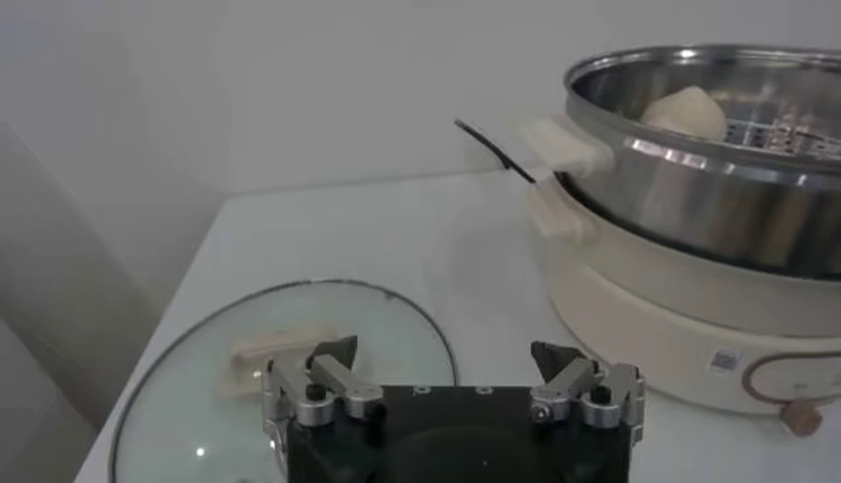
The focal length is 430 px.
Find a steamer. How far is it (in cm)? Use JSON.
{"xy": [710, 171], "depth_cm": 26.3}
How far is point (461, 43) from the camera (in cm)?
60.8
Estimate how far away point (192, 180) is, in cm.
65.9
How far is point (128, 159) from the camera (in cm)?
62.6
